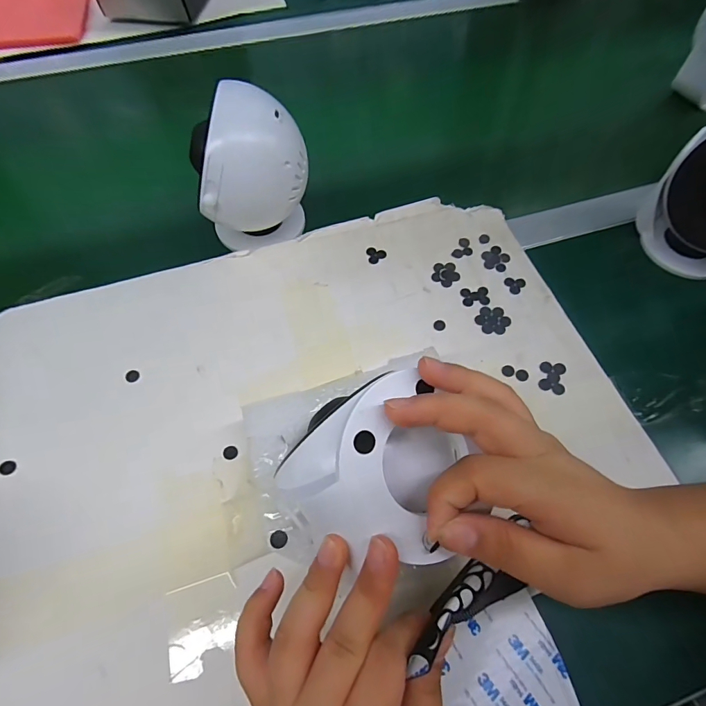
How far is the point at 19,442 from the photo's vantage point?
1.040ft

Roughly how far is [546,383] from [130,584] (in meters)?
0.335

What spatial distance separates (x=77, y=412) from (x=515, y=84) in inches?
35.08

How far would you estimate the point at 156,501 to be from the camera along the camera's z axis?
0.292 meters

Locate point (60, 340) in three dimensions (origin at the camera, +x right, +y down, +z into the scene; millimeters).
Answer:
(-241, -9, 356)

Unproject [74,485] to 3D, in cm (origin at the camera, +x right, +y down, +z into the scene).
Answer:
(-19.9, 9.7, 30.0)

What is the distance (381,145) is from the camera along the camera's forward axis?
1.195 metres

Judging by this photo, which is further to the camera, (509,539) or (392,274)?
(392,274)

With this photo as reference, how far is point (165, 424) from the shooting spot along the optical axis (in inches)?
12.66

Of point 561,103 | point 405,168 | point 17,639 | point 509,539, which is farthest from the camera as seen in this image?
point 405,168

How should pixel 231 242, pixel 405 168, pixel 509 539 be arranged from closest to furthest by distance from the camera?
pixel 509 539 → pixel 231 242 → pixel 405 168

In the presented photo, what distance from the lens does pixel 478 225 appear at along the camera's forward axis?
0.402 metres

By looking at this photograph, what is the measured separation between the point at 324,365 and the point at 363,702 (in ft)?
0.748

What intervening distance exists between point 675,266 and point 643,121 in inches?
15.80

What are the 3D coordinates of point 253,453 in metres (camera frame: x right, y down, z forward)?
(-0.064, 0.068, 0.268)

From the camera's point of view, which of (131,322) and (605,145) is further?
(605,145)

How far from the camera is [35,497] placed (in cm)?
29.7

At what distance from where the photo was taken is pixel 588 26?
695 mm

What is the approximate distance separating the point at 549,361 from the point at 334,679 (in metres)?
0.277

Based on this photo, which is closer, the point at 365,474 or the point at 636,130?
the point at 365,474

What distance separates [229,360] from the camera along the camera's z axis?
0.343 meters

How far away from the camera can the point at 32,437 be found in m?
0.318

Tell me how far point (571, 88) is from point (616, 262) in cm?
51.0
